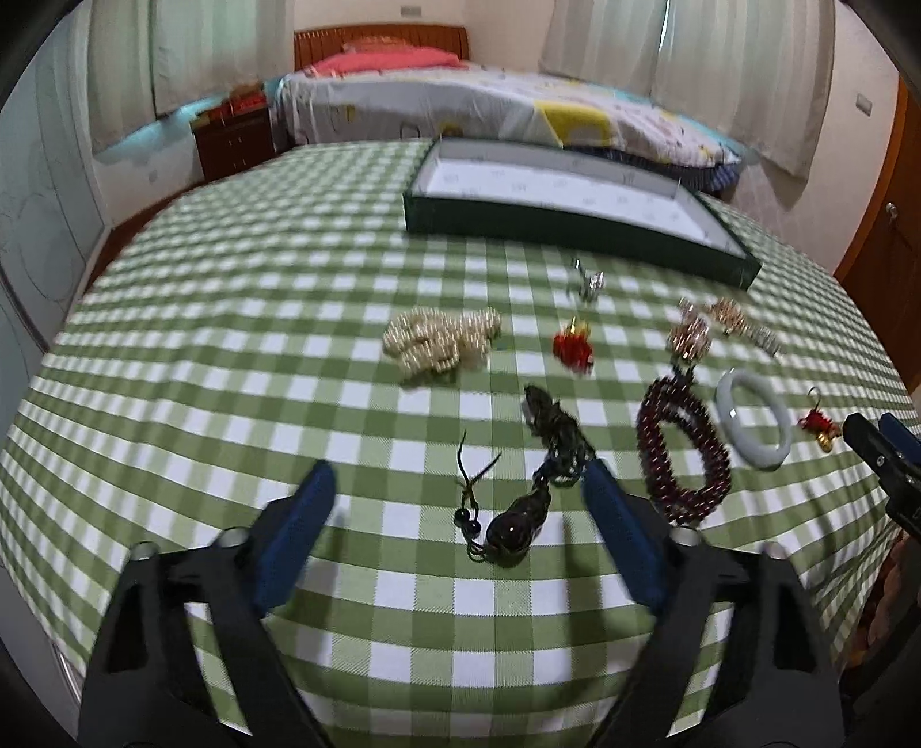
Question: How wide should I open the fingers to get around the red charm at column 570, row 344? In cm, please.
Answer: approximately 2.1 centimetres

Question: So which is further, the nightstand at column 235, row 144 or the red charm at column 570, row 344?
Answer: the nightstand

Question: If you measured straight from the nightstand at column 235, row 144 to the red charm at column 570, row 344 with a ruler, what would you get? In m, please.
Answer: approximately 2.144 metres

